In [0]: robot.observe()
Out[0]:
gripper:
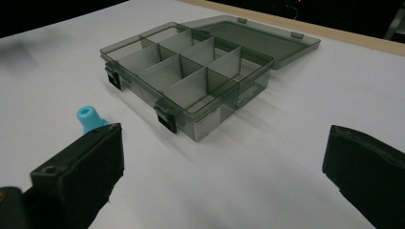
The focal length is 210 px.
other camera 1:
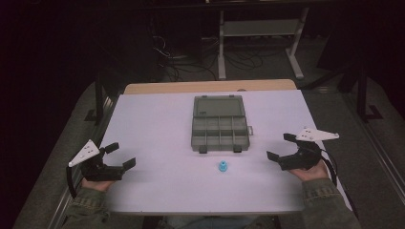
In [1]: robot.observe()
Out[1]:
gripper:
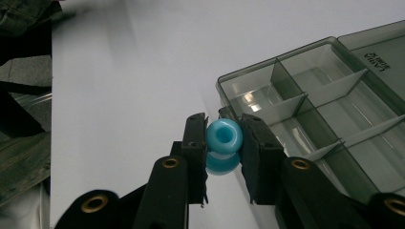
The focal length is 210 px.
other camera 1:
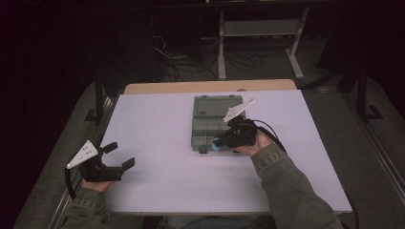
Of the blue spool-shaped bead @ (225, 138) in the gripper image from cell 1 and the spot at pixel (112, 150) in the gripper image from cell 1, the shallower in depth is the blue spool-shaped bead @ (225, 138) in the gripper image from cell 1.
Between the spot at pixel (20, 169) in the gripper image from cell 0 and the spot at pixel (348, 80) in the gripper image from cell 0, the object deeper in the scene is the spot at pixel (348, 80) in the gripper image from cell 0.
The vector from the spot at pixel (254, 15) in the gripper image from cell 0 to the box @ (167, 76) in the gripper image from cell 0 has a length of 13 in.
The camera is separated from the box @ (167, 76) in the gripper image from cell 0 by 10 in.
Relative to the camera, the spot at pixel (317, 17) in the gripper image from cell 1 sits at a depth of 11 in.
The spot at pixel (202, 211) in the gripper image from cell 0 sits 6 in from the camera.
